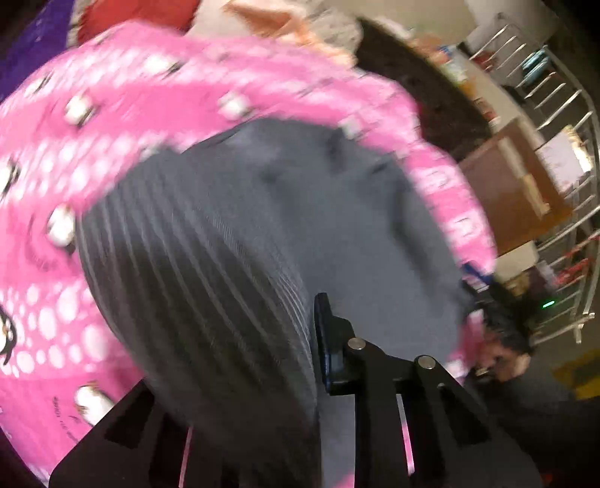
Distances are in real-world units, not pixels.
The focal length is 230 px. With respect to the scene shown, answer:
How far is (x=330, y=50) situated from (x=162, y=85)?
0.662m

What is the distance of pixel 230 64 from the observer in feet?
0.828

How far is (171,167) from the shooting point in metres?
0.138

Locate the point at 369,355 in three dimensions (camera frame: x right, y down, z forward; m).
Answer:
(0.027, 0.040, 0.076)

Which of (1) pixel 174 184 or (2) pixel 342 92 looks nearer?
(1) pixel 174 184

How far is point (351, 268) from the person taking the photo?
0.191m

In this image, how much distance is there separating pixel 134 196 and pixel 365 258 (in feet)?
0.631

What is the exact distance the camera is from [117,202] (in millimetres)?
115

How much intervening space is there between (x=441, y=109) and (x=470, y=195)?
519 millimetres

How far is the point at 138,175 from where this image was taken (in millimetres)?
127

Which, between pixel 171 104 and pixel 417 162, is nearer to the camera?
pixel 171 104

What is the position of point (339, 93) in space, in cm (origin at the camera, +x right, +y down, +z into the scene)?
(8.1, -29.1, 36.8)

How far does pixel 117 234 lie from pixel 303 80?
14.54 inches

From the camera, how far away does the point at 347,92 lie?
1.280ft

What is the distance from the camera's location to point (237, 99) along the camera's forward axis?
0.243 metres

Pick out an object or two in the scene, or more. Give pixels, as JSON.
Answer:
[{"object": "metal rack", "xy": [555, 113]}, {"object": "garment", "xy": [233, 240]}]

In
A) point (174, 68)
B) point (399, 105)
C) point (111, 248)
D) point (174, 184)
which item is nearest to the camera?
point (111, 248)

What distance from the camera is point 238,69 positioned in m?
0.254
